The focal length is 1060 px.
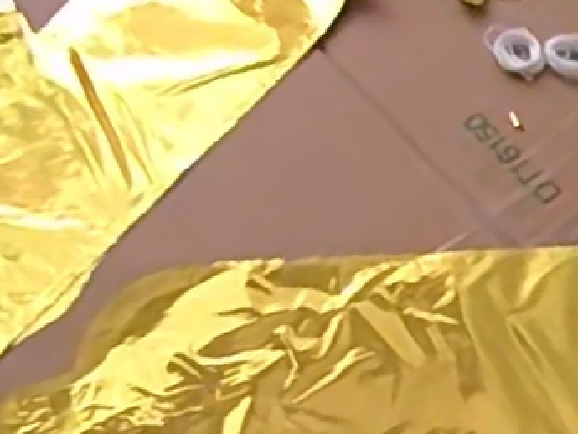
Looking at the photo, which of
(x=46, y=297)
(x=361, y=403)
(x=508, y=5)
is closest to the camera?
(x=361, y=403)

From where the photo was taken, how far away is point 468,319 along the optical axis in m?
0.49

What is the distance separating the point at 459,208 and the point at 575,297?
73mm

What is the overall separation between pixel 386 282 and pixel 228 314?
76mm

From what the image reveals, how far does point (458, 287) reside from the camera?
0.50 meters

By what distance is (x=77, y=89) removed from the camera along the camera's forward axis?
23.27 inches

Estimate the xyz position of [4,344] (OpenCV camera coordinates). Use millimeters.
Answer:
(-136, 61, 513)

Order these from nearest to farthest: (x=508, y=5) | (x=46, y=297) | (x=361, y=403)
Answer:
1. (x=361, y=403)
2. (x=46, y=297)
3. (x=508, y=5)

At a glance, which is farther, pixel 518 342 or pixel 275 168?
pixel 275 168

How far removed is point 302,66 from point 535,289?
7.07 inches

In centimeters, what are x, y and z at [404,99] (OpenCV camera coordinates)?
(6.1, -6.2, 55.8)

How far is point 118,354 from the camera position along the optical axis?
1.610 ft

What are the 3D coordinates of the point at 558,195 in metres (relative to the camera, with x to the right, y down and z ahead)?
(0.136, -0.011, 0.529)

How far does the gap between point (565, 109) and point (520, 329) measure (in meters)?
0.14

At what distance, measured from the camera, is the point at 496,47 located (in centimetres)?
57.2

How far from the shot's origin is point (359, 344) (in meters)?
0.49

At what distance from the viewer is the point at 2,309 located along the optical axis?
0.53 metres

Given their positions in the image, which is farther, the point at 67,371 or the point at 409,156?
the point at 409,156

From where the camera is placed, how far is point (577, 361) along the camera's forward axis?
0.48 m

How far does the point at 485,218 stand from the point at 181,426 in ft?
0.58

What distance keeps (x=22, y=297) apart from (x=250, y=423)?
136mm

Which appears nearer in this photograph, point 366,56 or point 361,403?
point 361,403

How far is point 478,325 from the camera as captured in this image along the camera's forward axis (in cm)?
48.9
